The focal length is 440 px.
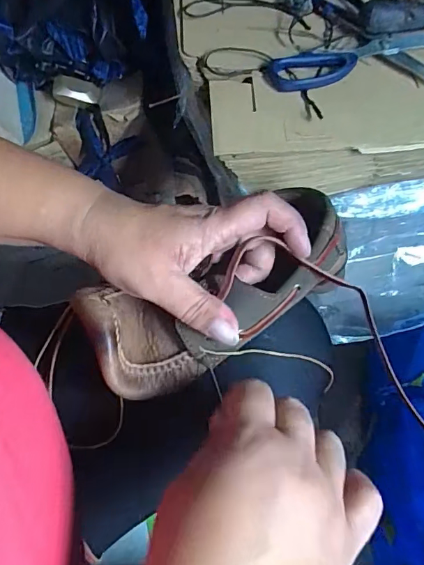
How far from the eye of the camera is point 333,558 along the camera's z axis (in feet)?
0.64

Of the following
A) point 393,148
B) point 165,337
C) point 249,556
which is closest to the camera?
point 249,556

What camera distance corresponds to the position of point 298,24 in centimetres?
39.9

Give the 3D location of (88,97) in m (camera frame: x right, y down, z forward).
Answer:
(-0.144, -0.216, 0.501)

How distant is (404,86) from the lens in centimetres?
37.5

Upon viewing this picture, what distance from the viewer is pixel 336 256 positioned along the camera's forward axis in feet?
0.99

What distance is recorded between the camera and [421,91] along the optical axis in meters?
0.37

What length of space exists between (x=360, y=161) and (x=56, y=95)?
0.35 meters

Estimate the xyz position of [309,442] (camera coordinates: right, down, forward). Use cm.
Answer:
(4.5, 7.3, 21.1)

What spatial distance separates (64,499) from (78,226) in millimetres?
160

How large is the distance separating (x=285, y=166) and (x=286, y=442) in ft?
0.78

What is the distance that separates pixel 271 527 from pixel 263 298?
126mm

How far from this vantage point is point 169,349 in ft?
0.93

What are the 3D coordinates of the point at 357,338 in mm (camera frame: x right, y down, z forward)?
(168, 64, 520)

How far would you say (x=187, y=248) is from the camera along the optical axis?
26.0 cm

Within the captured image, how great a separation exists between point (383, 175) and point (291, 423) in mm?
254

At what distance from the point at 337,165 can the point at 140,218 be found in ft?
0.64

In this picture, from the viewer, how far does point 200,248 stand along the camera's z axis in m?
0.26

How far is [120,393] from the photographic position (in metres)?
0.25

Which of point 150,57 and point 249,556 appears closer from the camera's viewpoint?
point 249,556

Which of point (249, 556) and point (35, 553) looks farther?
point (35, 553)

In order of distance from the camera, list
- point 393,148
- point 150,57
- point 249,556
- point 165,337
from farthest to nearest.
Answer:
point 150,57 > point 393,148 > point 165,337 > point 249,556

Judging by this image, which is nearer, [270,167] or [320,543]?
[320,543]
